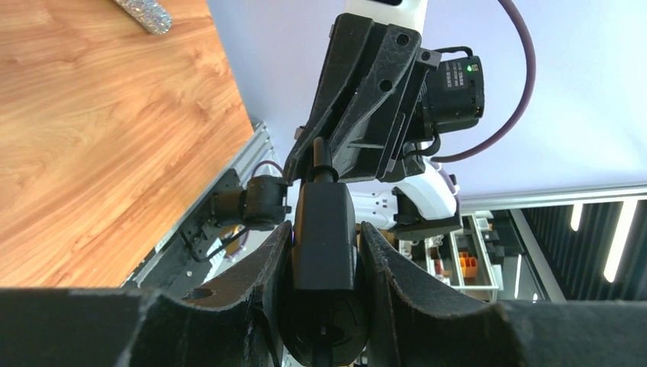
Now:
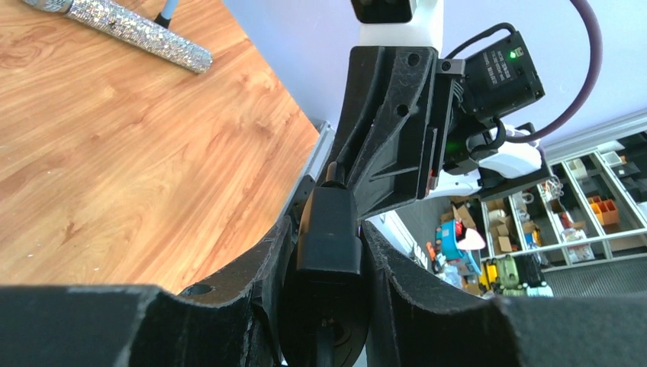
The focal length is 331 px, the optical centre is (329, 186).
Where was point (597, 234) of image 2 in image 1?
[458, 283]
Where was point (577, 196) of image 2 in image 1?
[452, 249]
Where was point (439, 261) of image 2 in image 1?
hidden
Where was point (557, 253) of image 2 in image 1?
hidden
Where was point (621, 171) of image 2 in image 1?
[486, 236]
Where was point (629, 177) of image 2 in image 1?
[491, 242]
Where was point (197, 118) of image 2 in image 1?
[137, 79]
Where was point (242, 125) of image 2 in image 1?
[182, 101]
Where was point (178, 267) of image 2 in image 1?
[74, 230]
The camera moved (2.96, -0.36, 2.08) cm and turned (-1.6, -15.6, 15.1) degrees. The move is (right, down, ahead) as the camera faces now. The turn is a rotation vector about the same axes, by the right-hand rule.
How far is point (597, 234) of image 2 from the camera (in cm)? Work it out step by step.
In image 1: (458, 283)
Lens distortion: small
With the camera's turn undone = (458, 283) rotated by (1.6, 15.6, -15.1) degrees = (600, 233)
Shift in x = 600 − 597 = 3 px, too small to triangulate
Depth ≈ 369.2 cm
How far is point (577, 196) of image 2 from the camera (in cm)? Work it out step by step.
In image 1: (452, 249)
Lens distortion: small
With the camera's turn undone = (452, 249) rotated by (1.6, 15.6, -15.1) degrees = (581, 196)
Shift in x = 581 − 577 = 4 px, too small to triangulate
Depth ≈ 400.9 cm
